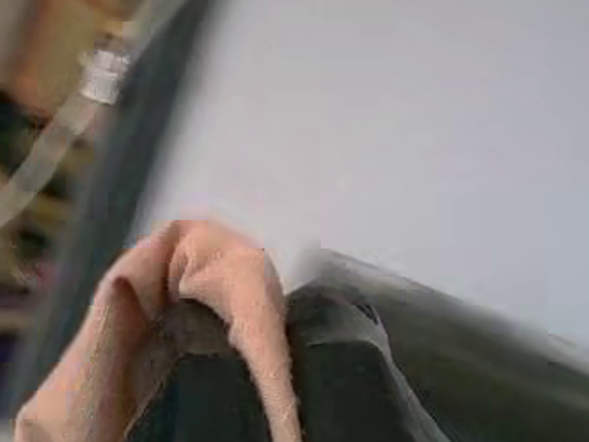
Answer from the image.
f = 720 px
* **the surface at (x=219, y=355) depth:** 7.0cm
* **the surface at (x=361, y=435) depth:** 6.2cm
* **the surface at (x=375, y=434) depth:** 6.2cm
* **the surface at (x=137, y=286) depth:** 9.3cm
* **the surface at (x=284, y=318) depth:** 7.9cm
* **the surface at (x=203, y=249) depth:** 9.2cm
